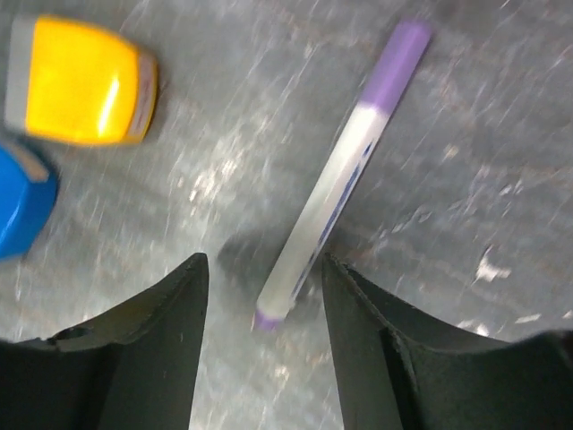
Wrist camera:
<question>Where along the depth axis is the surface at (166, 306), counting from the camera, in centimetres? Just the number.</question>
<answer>9.0</answer>
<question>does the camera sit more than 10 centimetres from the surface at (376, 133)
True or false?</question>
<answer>True.</answer>
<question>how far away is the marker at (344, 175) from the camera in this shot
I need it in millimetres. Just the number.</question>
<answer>145</answer>
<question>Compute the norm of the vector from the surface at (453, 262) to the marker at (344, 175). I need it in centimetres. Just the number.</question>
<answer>5.2</answer>
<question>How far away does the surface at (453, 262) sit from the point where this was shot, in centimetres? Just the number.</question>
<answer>14.7</answer>
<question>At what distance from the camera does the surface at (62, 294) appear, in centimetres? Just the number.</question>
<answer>17.7</answer>
